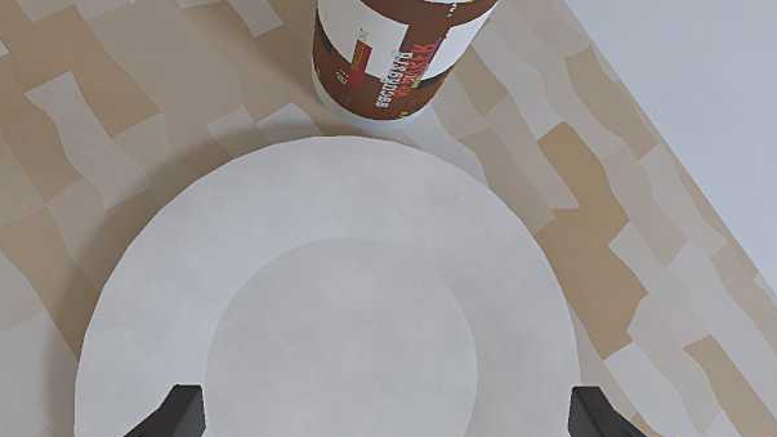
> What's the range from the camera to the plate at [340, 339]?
22.4 cm
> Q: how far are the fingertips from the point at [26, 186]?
19.0 cm
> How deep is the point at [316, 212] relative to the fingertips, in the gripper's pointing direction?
12.1 cm
